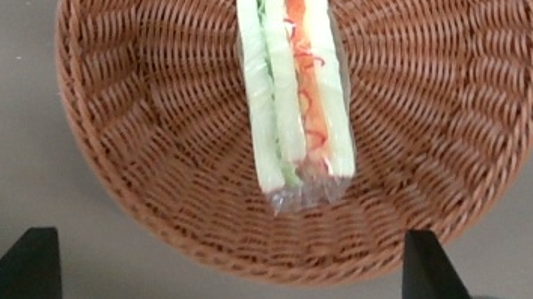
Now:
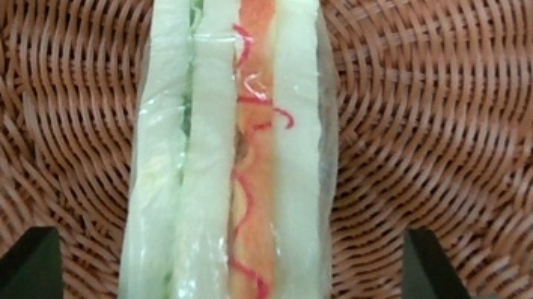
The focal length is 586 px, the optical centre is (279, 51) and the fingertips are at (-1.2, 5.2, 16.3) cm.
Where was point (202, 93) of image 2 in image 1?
[275, 55]
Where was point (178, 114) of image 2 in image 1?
[264, 67]
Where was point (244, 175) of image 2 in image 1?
[304, 89]
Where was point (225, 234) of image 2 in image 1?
[300, 117]
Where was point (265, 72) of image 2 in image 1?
[306, 40]
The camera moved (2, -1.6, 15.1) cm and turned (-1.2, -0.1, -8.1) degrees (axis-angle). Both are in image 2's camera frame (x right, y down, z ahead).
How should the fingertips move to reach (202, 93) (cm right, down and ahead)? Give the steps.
Same point in image 1: (275, 55)
Lens distortion: small
Without the rotation = (275, 55) rotated by (1.2, 0.1, 8.1) degrees = (276, 42)
Parallax in x = 276 - 202 = 74 px
Pixels from centre = 276 - 279 = -3 px
Depth = (focal length * move right - pixels from centre * move ahead) / parallax = (586 * 2 - (-3) * 15.1) / 74 = (1172 - (-45.3)) / 74 = 1217.3 / 74 = 16.4 cm
Right of the camera = (x - centre x) * depth / focal length = (202 - 279) * 16.4 / 586 = -2.2 cm
Down from the camera = (y - centre y) * depth / focal length = (93 - 51) * 16.4 / 586 = 1.2 cm
From the fingertips = (right, down, depth) - fingertips = (-2.2, 1.2, 16.4) - (-1.2, 5.2, 16.3) = (-1.0, -4.0, 0.1) cm
Between the fingers? no
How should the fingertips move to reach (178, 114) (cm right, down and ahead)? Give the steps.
Same point in image 1: (264, 67)
Lens distortion: small
Without the rotation = (264, 67) rotated by (1.2, 0.1, 8.1) degrees = (264, 53)
Parallax in x = 264 - 178 = 86 px
Pixels from centre = 264 - 279 = -15 px
Depth = (focal length * move right - pixels from centre * move ahead) / parallax = (586 * 2 - (-15) * 15.1) / 86 = (1172 - (-226.5)) / 86 = 1398.5 / 86 = 16.3 cm
Right of the camera = (x - centre x) * depth / focal length = (178 - 279) * 16.3 / 586 = -2.8 cm
Down from the camera = (y - centre y) * depth / focal length = (114 - 51) * 16.3 / 586 = 1.8 cm
From the fingertips = (right, down, depth) - fingertips = (-2.8, 1.8, 16.3) - (-1.2, 5.2, 16.3) = (-1.6, -3.4, 0.0) cm
Between the fingers? no
